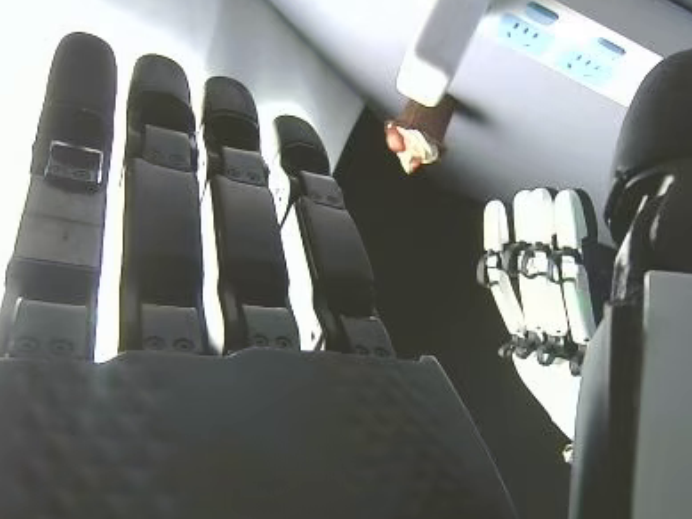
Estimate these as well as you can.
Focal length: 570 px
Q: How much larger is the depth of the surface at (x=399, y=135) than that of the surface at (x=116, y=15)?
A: approx. 123 mm
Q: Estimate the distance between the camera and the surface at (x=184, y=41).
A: approx. 525 mm
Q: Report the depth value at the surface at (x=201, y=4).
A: approx. 528 mm
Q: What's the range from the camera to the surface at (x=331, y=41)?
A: approx. 606 mm
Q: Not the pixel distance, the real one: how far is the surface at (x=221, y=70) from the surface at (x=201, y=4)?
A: approx. 59 mm
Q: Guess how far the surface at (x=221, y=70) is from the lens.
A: approx. 562 mm
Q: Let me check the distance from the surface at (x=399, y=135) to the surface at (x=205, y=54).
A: approx. 201 mm
